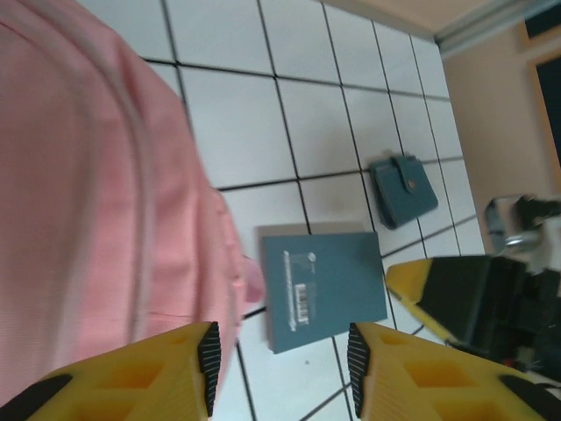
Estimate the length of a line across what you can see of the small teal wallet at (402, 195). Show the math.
Physical size ≈ 7.8 cm
Endpoints: (387, 159), (412, 219)
Size in pixels = √((412 - 387)² + (219 - 159)²) = 65 px
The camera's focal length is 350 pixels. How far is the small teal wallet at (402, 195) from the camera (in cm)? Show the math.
Distance from the camera = focal length · physical size / size in pixels = 350 · 7.8 / 65 = 42.0 cm
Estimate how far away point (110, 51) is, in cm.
16.6
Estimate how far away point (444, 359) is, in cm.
7.1
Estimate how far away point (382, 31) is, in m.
0.473
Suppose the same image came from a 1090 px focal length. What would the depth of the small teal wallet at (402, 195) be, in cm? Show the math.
Distance from the camera = focal length · physical size / size in pixels = 1090 · 7.8 / 65 = 130.8 cm
